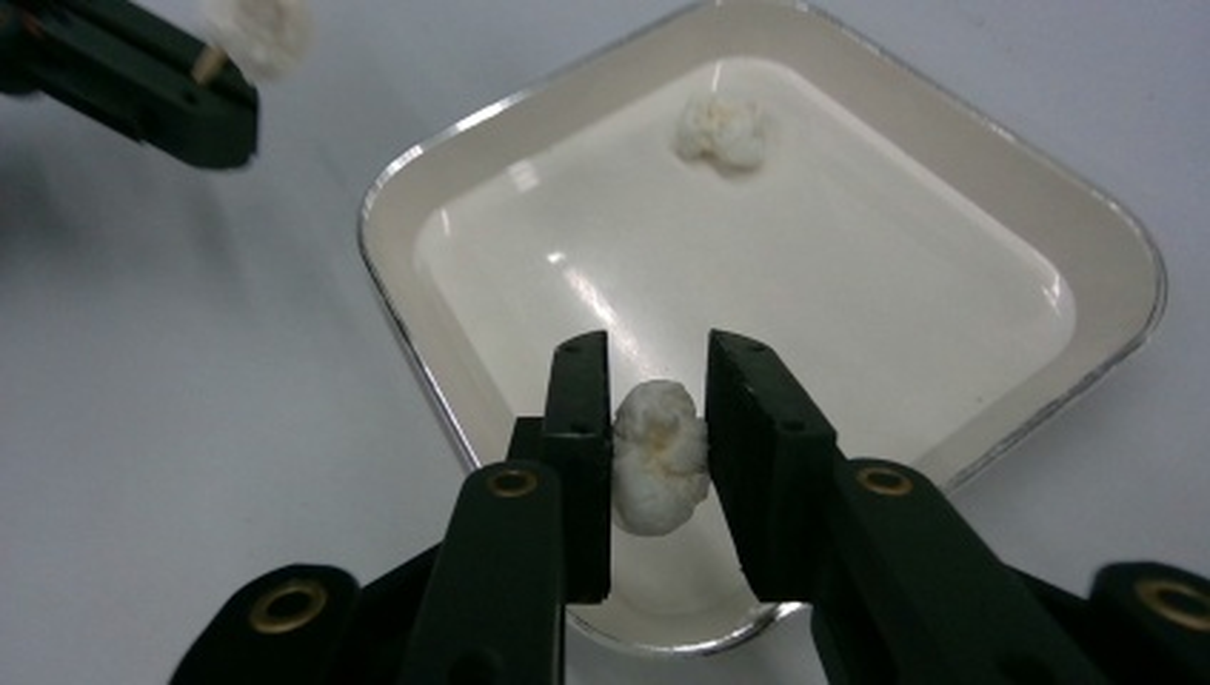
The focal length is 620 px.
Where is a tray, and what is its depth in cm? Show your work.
Location: (943, 278)
Opposite edges: (360, 224), (1159, 258)
Span in the image = sqrt((1159 - 360)**2 + (258 - 224)**2) = 800 px
Real span ~ 18.5 cm
Depth = focal length * real span / span in the image = 620 * 18.5 / 800 = 14.3 cm
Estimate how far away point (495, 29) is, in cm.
23.4
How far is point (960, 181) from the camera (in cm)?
16.2
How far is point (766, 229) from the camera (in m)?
0.167
